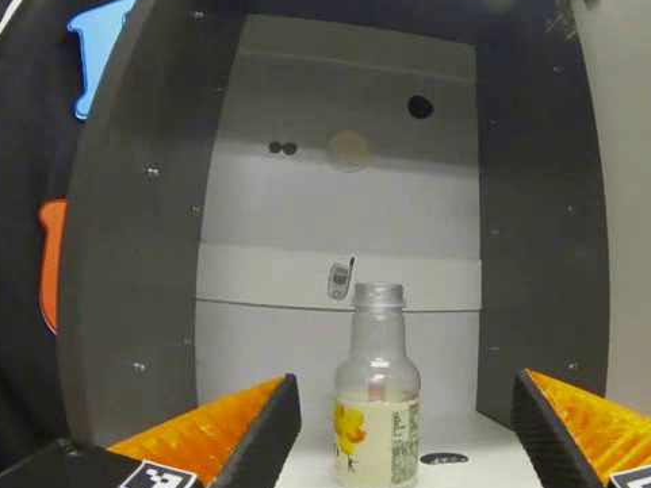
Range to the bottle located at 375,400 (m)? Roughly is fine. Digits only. 0.26
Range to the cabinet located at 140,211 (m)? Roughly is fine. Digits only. 0.28
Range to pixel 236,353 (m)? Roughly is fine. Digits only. 0.47
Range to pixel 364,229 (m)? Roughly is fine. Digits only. 0.49
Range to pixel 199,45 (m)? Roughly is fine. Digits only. 0.34
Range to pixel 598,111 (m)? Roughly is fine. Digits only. 0.26
